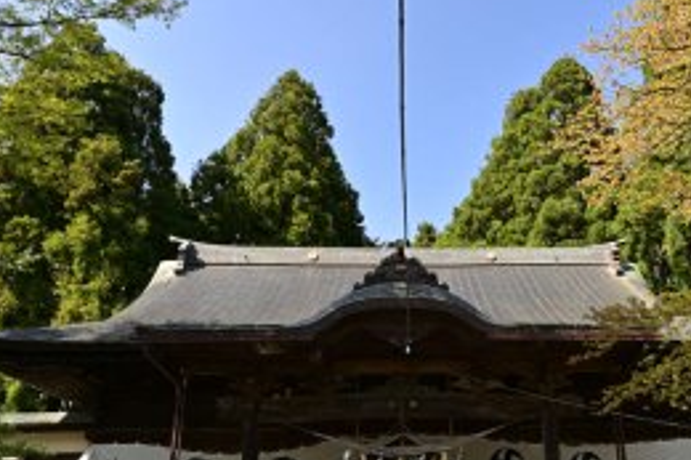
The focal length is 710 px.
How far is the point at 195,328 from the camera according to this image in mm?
10831

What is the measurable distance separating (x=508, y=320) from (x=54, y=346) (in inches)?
325

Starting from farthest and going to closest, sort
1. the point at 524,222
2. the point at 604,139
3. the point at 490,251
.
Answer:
the point at 524,222 > the point at 490,251 > the point at 604,139

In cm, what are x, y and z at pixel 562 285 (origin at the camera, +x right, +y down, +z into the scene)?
(518, 134, 1631)

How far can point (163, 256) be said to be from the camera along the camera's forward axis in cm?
2374

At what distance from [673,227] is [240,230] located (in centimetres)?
1584

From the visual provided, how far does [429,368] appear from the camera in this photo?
11106 mm

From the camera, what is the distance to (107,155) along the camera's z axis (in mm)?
23971

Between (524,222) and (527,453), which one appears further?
(524,222)

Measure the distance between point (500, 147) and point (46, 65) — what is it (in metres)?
22.8

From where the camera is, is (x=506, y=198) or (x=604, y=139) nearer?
(x=604, y=139)

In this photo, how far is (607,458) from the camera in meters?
12.3

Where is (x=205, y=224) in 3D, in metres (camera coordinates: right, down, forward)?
(-5.01, -0.03, 27.80)

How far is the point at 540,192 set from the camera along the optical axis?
25698 millimetres

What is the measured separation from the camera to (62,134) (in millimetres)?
8634

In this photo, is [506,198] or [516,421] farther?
[506,198]

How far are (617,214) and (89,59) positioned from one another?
18.6 m

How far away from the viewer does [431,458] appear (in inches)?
500

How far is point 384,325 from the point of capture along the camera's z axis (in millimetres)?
10344

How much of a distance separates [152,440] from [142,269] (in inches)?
384

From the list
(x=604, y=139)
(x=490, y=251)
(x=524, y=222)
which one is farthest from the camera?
(x=524, y=222)

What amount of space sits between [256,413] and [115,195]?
14228 millimetres

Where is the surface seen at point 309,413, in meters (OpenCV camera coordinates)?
(-0.52, 2.92, 11.12)
